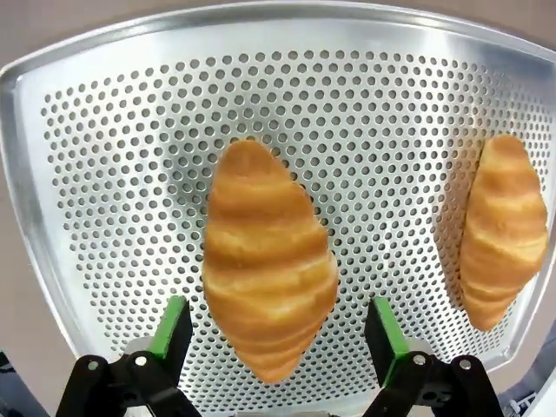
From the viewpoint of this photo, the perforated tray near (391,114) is 16 centimeters away.
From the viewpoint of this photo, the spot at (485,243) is 16 centimeters away.
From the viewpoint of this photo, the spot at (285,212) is 13 centimeters away.
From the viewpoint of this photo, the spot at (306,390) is 22 centimeters away.
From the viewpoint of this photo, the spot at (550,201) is 19 centimeters away.
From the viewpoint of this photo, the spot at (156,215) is 16 centimeters away.
